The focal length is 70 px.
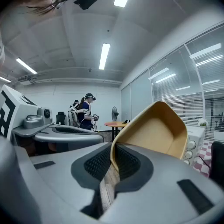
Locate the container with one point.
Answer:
(159, 131)

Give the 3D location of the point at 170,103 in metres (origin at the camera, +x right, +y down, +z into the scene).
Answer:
(1.131, -0.164, 1.024)

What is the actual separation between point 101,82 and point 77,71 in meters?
1.427

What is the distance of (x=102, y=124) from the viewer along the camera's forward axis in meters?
3.342

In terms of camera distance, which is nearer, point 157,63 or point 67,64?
point 157,63

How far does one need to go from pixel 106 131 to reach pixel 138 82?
8.685 feet

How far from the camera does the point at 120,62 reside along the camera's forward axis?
98.78 inches

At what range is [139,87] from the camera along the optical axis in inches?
78.46

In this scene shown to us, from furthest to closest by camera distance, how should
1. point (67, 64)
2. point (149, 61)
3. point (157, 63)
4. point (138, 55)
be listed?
1. point (67, 64)
2. point (138, 55)
3. point (149, 61)
4. point (157, 63)

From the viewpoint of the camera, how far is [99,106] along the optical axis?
3.361 meters

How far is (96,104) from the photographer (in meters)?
3.341

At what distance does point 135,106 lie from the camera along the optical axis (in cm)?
224.1

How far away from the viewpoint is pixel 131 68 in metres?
2.364

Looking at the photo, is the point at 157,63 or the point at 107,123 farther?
the point at 107,123

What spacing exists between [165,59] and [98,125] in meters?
3.513

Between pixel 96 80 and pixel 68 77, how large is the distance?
1.436 meters

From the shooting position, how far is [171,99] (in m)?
0.988

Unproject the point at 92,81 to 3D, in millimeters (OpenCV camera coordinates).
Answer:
(-984, -1484, 3006)
